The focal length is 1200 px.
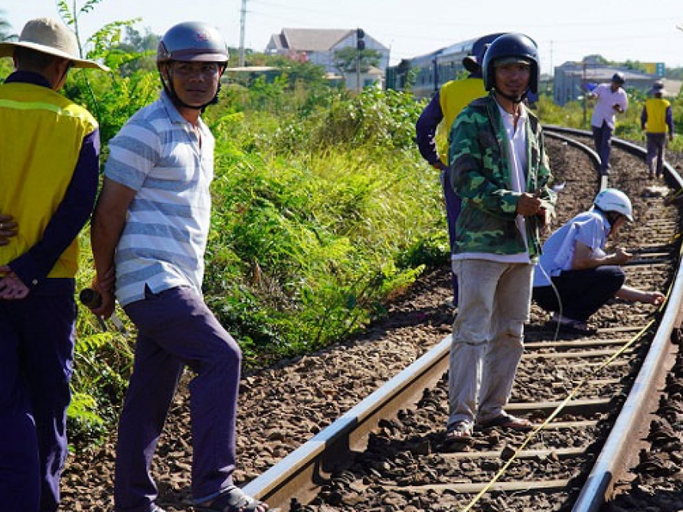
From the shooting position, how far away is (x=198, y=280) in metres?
4.77

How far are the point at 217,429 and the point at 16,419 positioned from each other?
77cm

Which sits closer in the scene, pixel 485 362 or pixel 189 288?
pixel 189 288

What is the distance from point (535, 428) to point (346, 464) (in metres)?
1.16

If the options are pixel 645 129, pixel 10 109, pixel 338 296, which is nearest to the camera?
pixel 10 109

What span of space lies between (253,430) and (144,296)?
2095mm

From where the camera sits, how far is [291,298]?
31.7ft

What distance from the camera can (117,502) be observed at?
484 centimetres

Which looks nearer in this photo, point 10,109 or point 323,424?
point 10,109

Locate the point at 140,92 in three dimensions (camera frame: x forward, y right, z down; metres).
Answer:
(8.70, -1.45, -1.18)

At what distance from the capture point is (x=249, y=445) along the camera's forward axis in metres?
6.16

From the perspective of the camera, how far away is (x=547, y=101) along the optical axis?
6184 centimetres

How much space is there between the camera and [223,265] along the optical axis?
9.22 metres

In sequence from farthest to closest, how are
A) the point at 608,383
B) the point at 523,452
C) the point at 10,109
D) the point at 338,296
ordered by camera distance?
the point at 338,296, the point at 608,383, the point at 523,452, the point at 10,109

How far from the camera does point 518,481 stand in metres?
5.50

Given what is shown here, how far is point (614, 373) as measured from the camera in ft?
24.8

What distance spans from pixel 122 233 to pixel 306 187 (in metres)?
7.62

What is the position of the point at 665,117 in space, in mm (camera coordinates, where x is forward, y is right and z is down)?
(20339, 5440, -2329)

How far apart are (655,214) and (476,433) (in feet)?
35.6

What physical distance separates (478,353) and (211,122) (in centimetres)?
479

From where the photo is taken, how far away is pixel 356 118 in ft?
62.4

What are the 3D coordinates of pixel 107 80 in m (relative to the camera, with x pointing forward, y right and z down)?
(9.19, -1.78, -1.34)

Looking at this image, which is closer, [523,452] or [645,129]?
[523,452]
